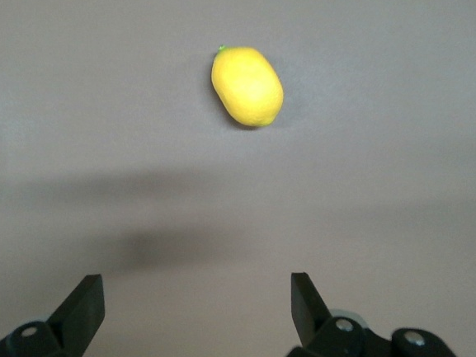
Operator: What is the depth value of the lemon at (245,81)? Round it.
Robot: Approximately 30 centimetres.
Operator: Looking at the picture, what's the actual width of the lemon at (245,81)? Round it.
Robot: Approximately 6 centimetres.
